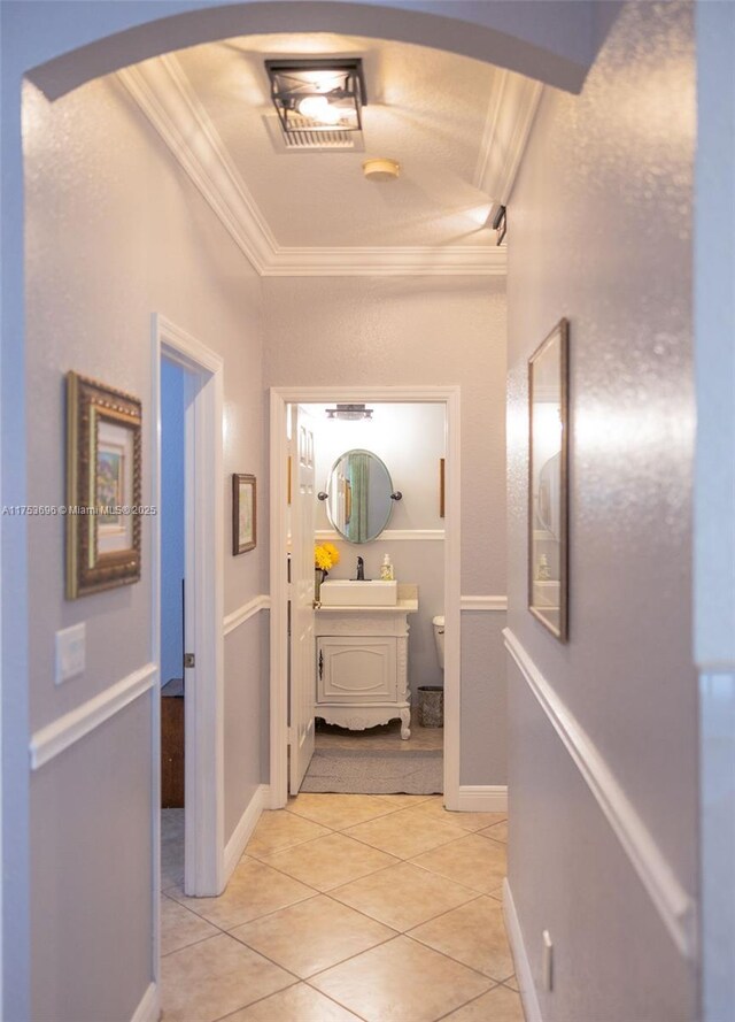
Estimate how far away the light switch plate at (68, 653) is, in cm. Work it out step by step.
Opposite edges: (68, 626), (68, 680)
Actual size ≈ 11.6 cm
Size in pixels = 680 − 626 = 54 px
Focal length ≈ 880 px
Depth = focal length × actual size / size in pixels = 880 × 11.6 / 54 = 189.0 cm
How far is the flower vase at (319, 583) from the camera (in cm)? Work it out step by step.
Opposite edges: (318, 568), (317, 603)
Actual size ≈ 24.0 cm
Size in pixels = √((318 − 317)² + (603 − 568)²) = 35 px
Depth = focal length × actual size / size in pixels = 880 × 24.0 / 35 = 603.4 cm
